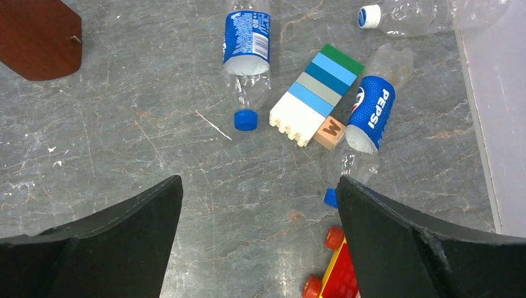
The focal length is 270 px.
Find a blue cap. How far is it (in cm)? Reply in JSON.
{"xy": [246, 120], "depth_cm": 33.6}
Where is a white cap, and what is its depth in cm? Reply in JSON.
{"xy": [369, 17], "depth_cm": 38.0}
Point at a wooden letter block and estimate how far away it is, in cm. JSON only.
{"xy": [330, 131], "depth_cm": 34.7}
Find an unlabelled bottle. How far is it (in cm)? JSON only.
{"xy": [428, 15], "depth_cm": 39.2}
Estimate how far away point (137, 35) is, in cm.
42.5
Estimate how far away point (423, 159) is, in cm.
36.7
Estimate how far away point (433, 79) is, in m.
0.400
